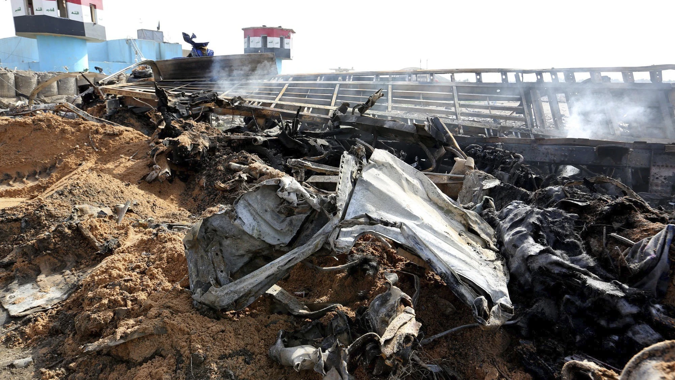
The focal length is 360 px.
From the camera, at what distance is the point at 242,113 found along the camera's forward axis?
30.2ft

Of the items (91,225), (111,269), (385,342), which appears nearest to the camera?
(385,342)

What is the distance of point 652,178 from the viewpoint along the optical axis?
601 cm

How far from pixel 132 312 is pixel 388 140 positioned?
5.59 metres

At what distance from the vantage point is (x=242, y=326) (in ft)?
9.43

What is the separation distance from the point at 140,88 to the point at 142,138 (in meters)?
4.51

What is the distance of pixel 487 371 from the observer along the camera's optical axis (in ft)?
7.86

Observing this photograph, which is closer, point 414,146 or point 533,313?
point 533,313

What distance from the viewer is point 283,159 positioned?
6746 millimetres

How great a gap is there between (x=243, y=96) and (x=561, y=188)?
421 inches

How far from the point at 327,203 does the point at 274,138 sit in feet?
15.7

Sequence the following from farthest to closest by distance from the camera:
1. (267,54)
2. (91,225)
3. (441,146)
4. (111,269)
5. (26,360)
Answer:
(267,54) > (441,146) > (91,225) > (111,269) > (26,360)

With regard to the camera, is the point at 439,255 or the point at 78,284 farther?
the point at 78,284

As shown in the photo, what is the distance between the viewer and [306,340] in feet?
8.79

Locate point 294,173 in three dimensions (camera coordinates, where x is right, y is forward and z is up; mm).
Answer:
(-658, 5480, 258)

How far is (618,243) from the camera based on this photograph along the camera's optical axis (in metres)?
2.67

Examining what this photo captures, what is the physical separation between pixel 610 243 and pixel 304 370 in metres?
2.43

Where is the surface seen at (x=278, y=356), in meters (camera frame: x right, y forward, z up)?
(-0.41, 2.51, -1.16)

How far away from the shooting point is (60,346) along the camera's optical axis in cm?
293

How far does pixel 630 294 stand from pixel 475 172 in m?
2.40

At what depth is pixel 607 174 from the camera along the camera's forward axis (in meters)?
6.30

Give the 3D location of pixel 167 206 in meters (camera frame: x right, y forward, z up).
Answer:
(-2.79, 5.89, -0.27)

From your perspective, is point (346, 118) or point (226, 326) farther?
point (346, 118)
